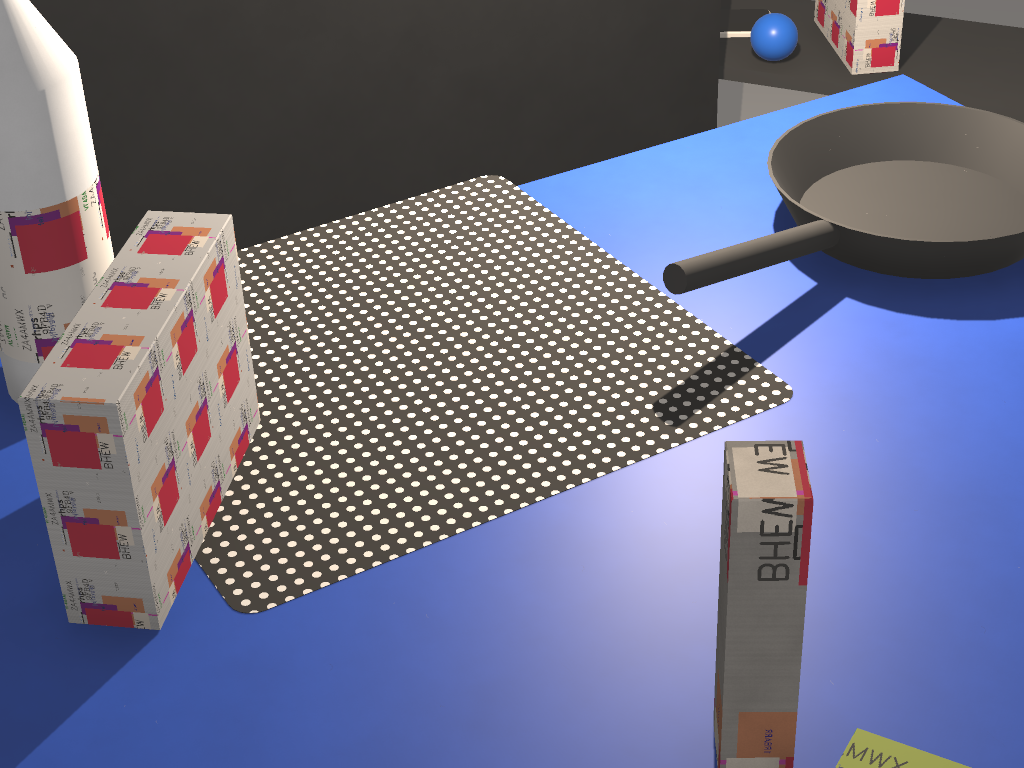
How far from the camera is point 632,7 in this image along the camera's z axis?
1812 mm

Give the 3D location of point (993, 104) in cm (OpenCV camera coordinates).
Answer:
(54.8, -31.8, 199.7)

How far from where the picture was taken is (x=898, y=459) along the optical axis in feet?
3.69

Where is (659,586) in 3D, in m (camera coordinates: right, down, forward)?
(0.086, 0.119, 1.029)

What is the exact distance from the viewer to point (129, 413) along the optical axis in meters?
0.94

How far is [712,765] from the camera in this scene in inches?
35.80

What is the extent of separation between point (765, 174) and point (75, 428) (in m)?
0.71

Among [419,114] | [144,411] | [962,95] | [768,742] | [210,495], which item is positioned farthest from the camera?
[962,95]

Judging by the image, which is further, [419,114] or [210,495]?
[419,114]

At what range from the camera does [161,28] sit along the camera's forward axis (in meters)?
1.57

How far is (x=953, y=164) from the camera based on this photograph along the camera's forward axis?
1.45 metres

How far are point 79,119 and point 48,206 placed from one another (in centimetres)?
5.9

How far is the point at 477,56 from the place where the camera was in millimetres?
1747

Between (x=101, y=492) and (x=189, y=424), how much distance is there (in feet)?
0.31

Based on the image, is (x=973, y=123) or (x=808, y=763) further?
(x=973, y=123)

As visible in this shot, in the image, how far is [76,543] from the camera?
98.2cm

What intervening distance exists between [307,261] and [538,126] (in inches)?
20.76

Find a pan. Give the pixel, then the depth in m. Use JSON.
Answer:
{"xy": [888, 193], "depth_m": 1.416}
